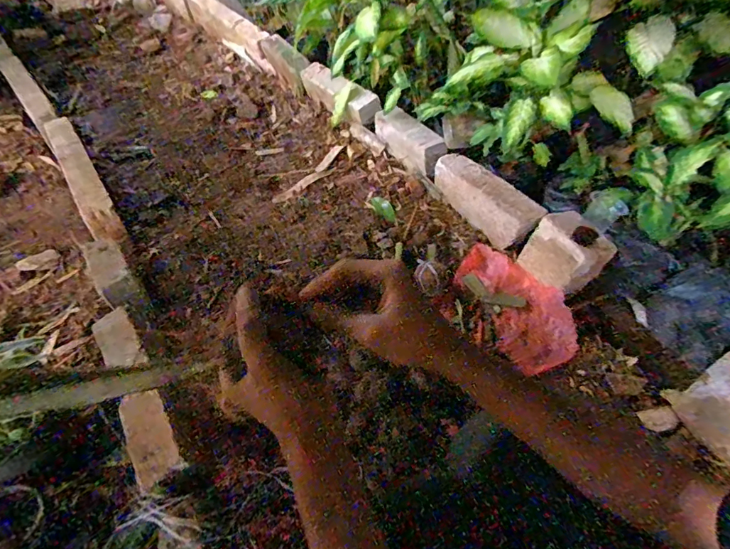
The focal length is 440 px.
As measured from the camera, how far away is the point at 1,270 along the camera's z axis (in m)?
1.221

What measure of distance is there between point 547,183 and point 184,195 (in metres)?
1.069

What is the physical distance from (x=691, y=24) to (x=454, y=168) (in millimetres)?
528

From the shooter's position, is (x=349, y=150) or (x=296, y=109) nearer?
(x=349, y=150)

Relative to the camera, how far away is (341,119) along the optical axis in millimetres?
1475

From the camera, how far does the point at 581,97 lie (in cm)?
93.6

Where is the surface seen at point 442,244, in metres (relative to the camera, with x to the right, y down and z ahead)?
(0.198, -0.078, 1.124)

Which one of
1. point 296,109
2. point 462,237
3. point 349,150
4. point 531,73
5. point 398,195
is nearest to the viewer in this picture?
point 531,73

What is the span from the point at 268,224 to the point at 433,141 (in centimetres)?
52.5

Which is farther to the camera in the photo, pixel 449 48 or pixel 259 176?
pixel 259 176

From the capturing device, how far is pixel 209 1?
6.471 ft

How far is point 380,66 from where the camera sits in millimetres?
1199

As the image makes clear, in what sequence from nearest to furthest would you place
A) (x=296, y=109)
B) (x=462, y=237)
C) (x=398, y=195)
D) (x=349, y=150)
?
(x=462, y=237) < (x=398, y=195) < (x=349, y=150) < (x=296, y=109)

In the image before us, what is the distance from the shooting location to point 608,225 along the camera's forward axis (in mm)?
900

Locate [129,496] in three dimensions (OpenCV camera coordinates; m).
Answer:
(-0.406, 0.382, 0.754)

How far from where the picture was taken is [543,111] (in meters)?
0.916

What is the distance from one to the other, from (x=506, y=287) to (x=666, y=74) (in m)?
0.517

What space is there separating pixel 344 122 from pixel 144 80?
101.3cm

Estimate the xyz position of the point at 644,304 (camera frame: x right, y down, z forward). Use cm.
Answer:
(58.8, 6.2, 91.9)

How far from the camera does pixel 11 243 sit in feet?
4.264

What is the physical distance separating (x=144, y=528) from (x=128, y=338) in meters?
0.353

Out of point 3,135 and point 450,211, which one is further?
point 3,135

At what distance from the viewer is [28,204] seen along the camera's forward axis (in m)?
1.434
